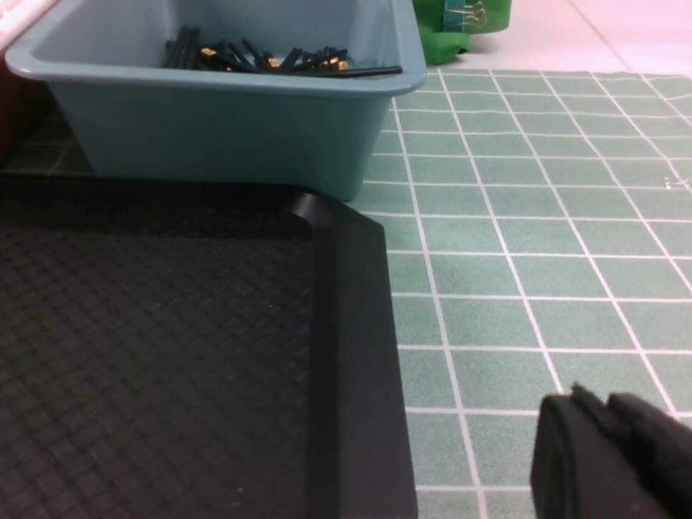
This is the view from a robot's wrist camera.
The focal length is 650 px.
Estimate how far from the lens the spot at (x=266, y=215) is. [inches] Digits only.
15.8
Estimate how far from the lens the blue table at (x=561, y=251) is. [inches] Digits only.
15.1
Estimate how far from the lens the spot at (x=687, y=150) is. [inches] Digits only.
19.2
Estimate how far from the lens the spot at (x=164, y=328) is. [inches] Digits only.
12.7
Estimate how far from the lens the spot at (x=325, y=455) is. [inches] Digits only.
10.4
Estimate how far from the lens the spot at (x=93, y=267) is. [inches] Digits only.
14.1
